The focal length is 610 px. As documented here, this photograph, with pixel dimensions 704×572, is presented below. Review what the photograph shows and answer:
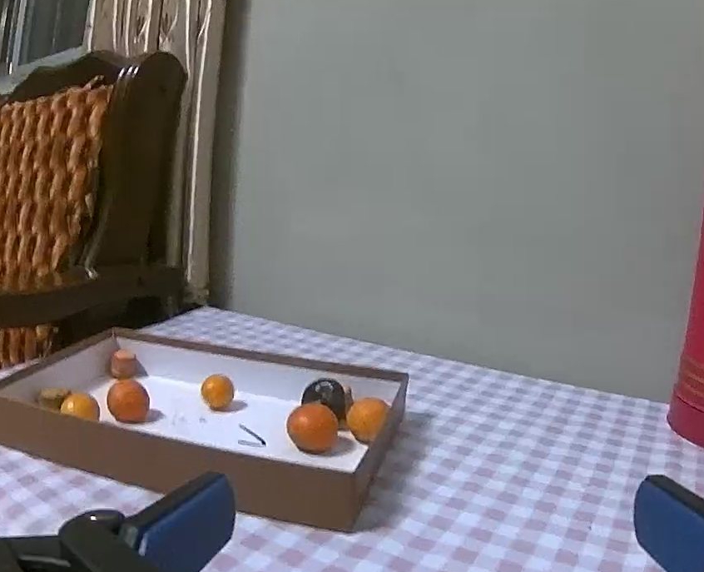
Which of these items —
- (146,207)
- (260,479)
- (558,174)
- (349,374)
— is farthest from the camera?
(146,207)

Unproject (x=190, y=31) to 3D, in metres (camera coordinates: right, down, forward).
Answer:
(-0.272, -0.413, 0.927)

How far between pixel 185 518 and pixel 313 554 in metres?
0.27

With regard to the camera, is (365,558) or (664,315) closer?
(365,558)

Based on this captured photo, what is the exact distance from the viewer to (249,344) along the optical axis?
0.80 m

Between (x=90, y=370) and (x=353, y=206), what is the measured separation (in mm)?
434

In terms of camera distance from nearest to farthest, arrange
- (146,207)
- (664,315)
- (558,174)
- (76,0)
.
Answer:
(664,315) → (558,174) → (146,207) → (76,0)

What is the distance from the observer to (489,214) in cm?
76.8

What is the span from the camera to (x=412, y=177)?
820mm

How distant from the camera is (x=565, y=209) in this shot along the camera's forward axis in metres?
0.71

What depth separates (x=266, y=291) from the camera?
0.97 metres

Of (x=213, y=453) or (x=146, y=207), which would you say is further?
(x=146, y=207)

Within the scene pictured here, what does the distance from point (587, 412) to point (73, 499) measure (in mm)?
499

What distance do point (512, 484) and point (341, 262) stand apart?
0.50 meters

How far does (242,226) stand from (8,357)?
17.71 inches

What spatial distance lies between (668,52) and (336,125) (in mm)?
465

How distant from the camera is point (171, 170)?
961mm

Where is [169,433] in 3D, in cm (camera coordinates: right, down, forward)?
(-16.1, 12.4, 51.1)

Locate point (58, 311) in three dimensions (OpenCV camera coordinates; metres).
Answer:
(-0.389, 0.028, 0.752)

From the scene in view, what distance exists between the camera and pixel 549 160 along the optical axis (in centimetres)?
71.8

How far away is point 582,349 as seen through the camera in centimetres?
72.1

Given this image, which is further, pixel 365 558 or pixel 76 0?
pixel 76 0

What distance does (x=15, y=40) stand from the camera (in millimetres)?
1506
